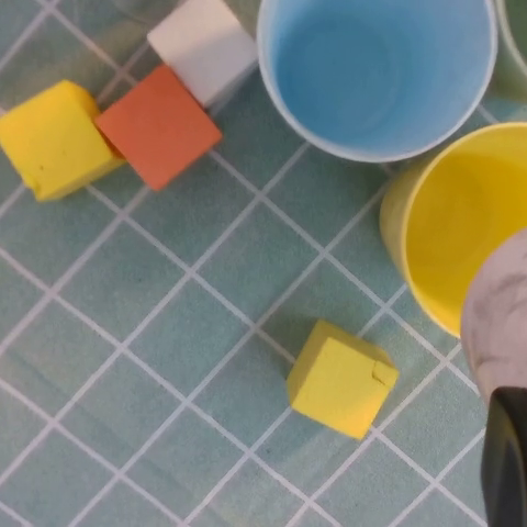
Q1. In this image, is the orange cube at pixel [157, 126] narrower than 84 mm? (yes/no)
A1. yes

Q2. What's the distance between the white cube at pixel [205, 47] and the light blue cup at pixel [378, 67]? Roughly is fine.
A2. 80 mm

Q3. From the camera, how far is the light blue cup? Roughly is fine.
A3. 301 mm

Q4. Please tell me the depth of the white cube at pixel [205, 47] as seen from the camera. Roughly is fine.
A4. 268 mm

